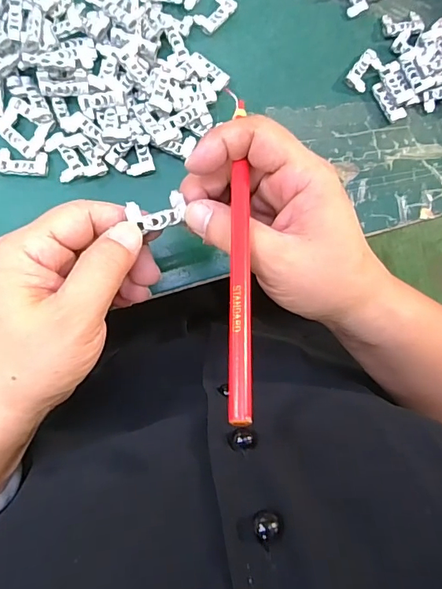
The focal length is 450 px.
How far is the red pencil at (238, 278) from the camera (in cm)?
20.3
